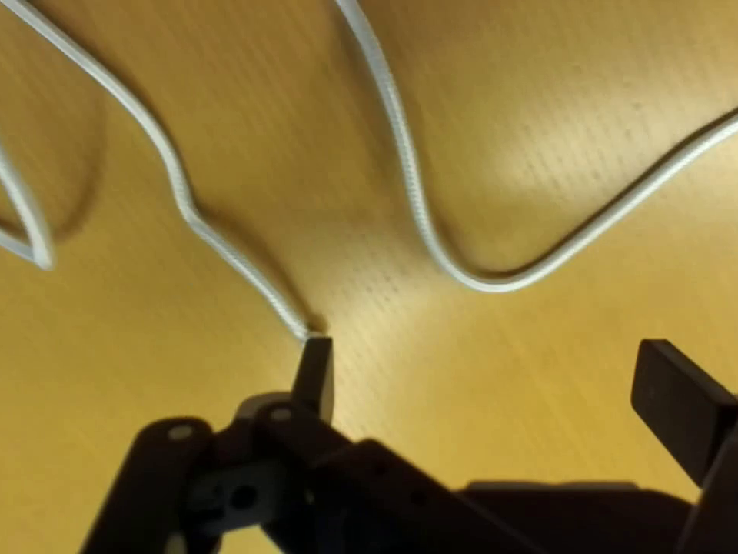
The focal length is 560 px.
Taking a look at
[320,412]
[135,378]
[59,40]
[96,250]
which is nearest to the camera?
[320,412]

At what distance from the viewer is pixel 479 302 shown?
24.5cm

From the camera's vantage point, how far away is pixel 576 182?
8.85 inches

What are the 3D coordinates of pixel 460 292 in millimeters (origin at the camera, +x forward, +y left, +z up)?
(245, -40, -7)

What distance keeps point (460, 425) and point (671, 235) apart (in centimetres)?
12.4

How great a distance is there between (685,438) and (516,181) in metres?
0.12

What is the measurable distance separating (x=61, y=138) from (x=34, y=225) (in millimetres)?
39

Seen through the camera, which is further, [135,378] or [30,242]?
[135,378]

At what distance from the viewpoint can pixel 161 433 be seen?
0.348 ft

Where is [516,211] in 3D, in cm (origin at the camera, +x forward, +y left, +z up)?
(23.1, -6.1, 2.7)

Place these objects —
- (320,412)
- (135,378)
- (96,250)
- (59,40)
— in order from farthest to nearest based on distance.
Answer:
(135,378) → (96,250) → (59,40) → (320,412)

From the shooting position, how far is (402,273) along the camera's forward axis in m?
0.24

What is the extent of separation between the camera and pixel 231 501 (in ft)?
0.37

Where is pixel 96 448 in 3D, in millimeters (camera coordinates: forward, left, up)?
(289, 138, -87)

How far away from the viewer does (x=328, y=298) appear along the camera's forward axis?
0.821ft

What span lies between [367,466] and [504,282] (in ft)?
0.53

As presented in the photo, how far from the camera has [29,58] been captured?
0.744 ft

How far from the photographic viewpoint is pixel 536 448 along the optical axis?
0.875 feet

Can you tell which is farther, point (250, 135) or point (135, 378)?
point (135, 378)

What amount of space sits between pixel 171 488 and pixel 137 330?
187mm

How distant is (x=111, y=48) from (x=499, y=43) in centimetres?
14.9

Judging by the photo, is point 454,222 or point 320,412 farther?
point 454,222

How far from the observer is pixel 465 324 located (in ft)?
0.82
